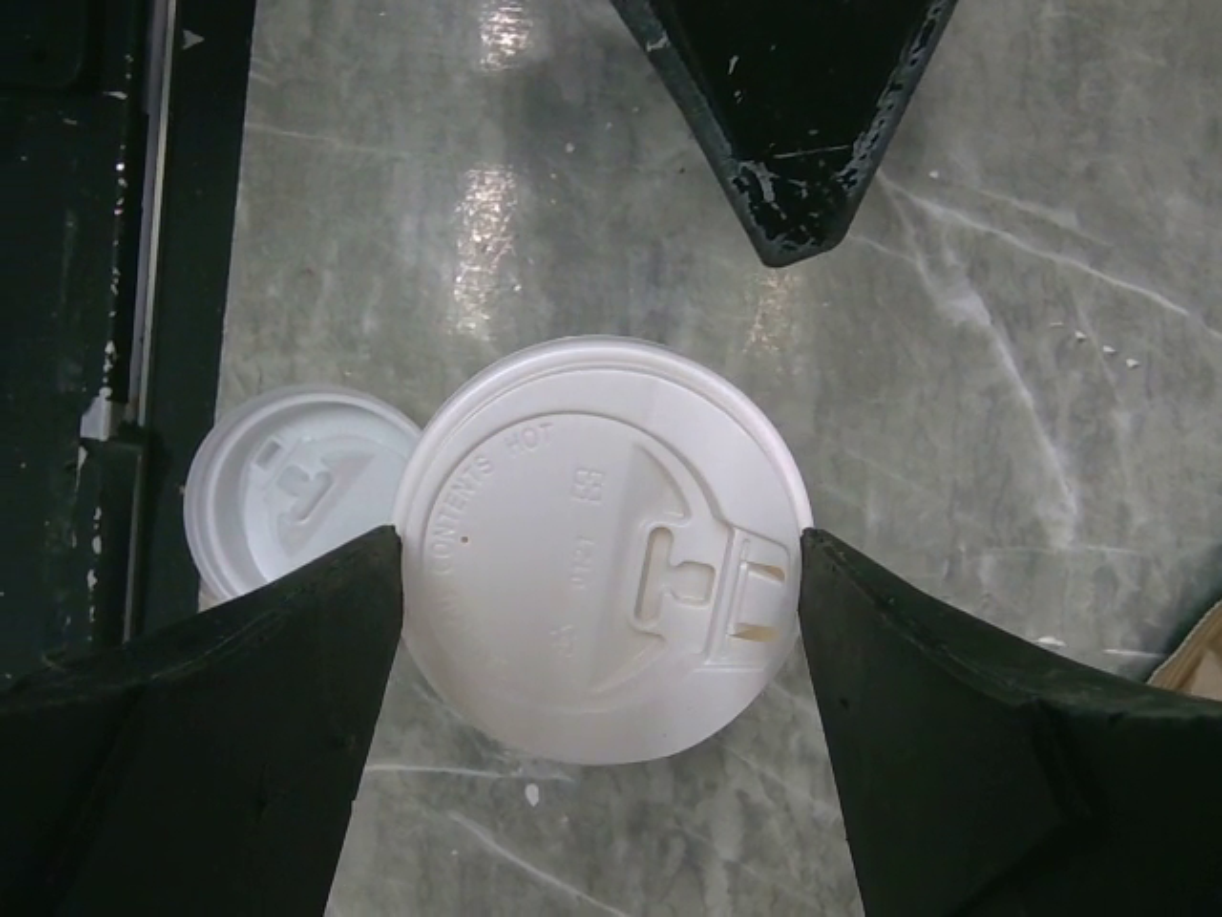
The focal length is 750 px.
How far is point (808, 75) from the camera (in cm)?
9.4
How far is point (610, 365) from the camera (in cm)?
14.8
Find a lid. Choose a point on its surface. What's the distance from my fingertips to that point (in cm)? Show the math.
Where the fingertips would meet: at (598, 547), depth ≈ 14.9 cm
Lid: at (604, 511), depth ≈ 14.4 cm
Ahead = object depth - fingertip depth = 14.4 - 14.9 = -0.5 cm
Right of the fingertips ≈ 0.1 cm
Down from the fingertips ≈ -0.8 cm
Distance = √(ahead² + right² + down²) = √((-0.5)² + 0.1² + (-0.8)²) = 0.9 cm
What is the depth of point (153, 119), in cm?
27.2
